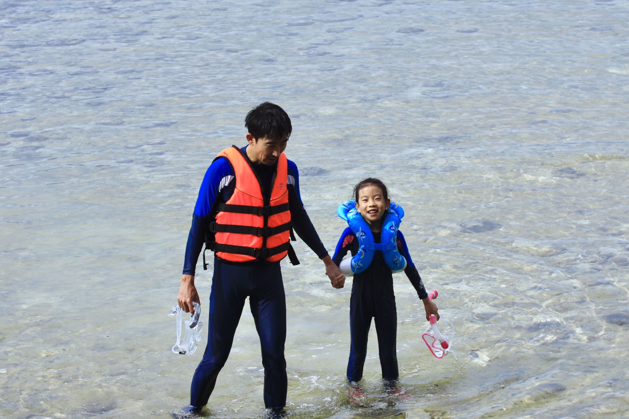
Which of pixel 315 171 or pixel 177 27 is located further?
pixel 177 27

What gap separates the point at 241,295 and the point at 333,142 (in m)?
11.7

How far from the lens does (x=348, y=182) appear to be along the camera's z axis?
1772 centimetres

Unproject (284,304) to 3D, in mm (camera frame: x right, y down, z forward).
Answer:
(-155, 497, 8855)

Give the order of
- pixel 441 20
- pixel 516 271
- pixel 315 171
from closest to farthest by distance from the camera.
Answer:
pixel 516 271, pixel 315 171, pixel 441 20

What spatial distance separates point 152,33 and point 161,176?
46.9ft

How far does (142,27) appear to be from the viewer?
33.4 metres

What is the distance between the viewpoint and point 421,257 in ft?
47.1

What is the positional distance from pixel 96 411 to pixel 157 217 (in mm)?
6621

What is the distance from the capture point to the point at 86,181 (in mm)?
18331

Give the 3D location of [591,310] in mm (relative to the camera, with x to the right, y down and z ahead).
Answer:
(1987, 728, 12116)

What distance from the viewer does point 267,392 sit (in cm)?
930

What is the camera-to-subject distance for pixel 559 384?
32.7ft

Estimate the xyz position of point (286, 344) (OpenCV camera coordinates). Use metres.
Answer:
(-0.20, 0.93, 11.67)

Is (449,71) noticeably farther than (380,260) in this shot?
Yes

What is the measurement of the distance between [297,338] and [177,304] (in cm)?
165

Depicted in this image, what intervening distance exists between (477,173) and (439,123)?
357cm

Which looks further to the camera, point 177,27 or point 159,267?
point 177,27

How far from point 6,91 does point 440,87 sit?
6.46 metres

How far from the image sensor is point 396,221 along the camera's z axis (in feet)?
31.0

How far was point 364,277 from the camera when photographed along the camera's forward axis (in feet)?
31.5

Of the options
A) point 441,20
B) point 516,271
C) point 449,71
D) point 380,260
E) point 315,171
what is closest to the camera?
point 380,260

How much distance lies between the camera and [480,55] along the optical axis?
91.0 ft
